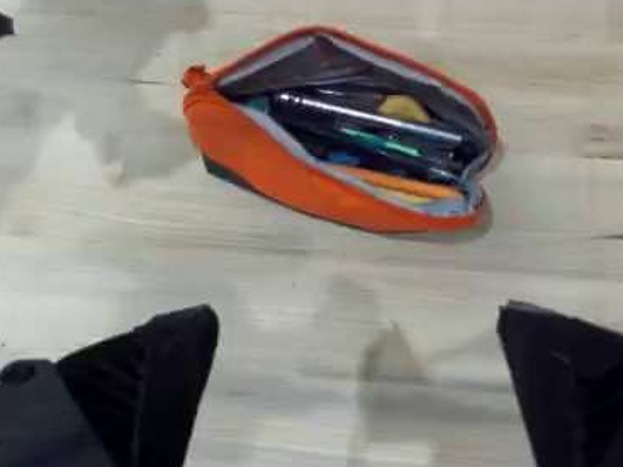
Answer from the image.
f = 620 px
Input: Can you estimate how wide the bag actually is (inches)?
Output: 4.8
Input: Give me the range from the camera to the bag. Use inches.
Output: 17.8
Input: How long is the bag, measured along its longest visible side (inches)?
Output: 8.6
